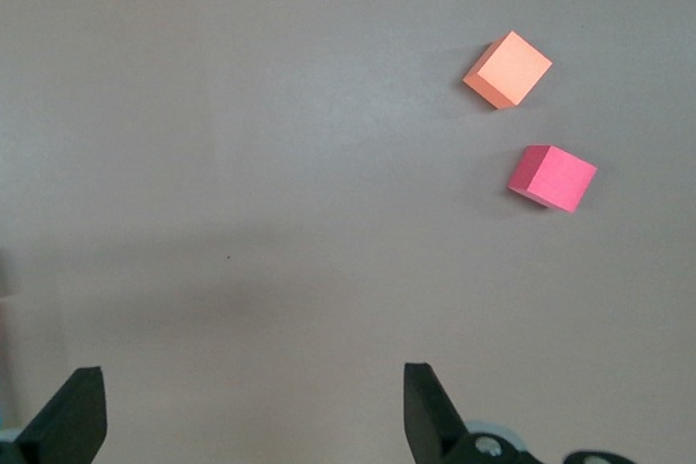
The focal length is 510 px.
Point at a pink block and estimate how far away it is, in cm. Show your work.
Position in the image: (552, 177)
Edges: (520, 161), (583, 193)
Span in pixels = √((583 − 520)² + (193 − 161)²) = 71 px
Real span ≈ 8.0 cm
Depth = focal length × real span / span in pixels = 510 × 8.0 / 71 = 57.5 cm
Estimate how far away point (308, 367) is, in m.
0.677
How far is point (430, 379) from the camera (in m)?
0.135
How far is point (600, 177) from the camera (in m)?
0.645
